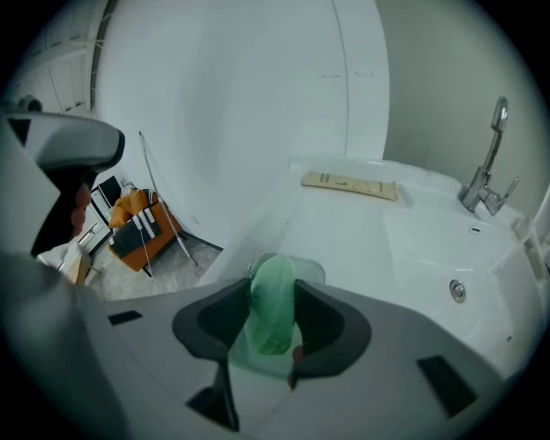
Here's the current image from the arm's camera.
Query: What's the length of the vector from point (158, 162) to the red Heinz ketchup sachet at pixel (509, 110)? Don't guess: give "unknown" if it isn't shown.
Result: unknown
